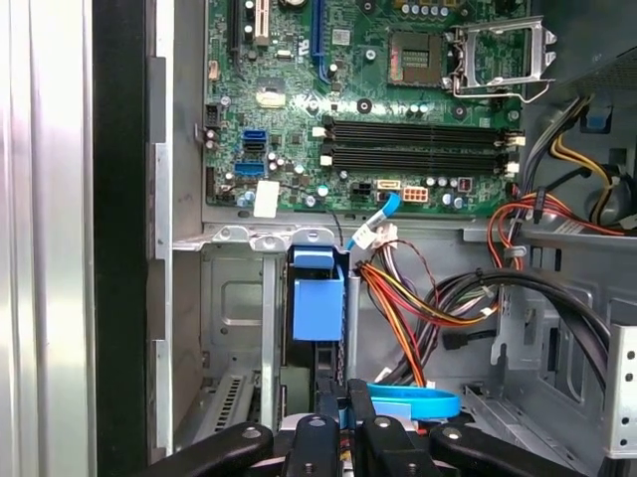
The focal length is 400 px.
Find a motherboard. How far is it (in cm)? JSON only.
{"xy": [330, 101], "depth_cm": 30.3}
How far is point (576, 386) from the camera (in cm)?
30.7
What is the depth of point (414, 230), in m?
0.323
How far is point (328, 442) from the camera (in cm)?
9.7
